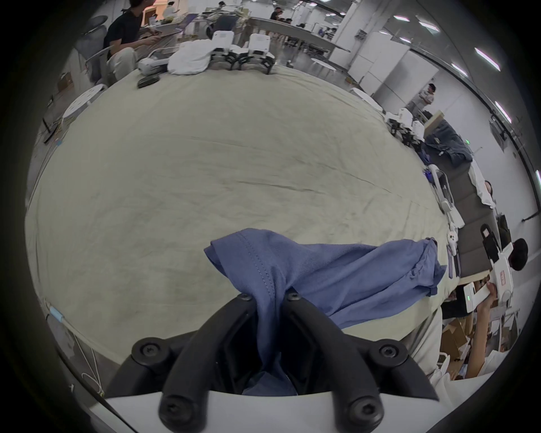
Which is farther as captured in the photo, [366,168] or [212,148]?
[366,168]

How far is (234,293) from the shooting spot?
190 millimetres

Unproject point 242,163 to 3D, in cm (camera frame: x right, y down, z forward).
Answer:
(-5.1, -9.6, 27.4)

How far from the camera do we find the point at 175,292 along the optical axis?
0.551 feet

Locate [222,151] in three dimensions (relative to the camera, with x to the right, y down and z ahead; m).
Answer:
(-0.090, -0.121, 0.273)

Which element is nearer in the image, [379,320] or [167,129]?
[379,320]

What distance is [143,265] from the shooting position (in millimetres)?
166

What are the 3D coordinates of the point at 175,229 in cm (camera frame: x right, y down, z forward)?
(-13.4, 1.9, 20.0)

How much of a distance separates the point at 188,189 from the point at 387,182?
52.5 centimetres

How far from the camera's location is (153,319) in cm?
14.3

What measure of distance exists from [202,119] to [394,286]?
1.751 feet

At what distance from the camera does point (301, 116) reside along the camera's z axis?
0.396 m

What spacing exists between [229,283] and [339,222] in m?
0.216

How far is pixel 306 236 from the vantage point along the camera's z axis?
250 mm

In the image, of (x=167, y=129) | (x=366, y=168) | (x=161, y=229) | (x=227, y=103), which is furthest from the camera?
(x=366, y=168)

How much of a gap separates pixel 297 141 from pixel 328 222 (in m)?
0.201

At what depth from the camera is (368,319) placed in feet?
0.688

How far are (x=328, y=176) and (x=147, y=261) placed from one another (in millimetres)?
361

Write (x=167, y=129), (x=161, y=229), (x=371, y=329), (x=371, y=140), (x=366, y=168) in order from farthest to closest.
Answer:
1. (x=371, y=140)
2. (x=366, y=168)
3. (x=167, y=129)
4. (x=371, y=329)
5. (x=161, y=229)

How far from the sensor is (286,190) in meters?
0.275

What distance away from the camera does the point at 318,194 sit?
0.955 feet

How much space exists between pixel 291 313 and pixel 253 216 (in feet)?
0.580

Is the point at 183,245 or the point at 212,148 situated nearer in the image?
the point at 183,245
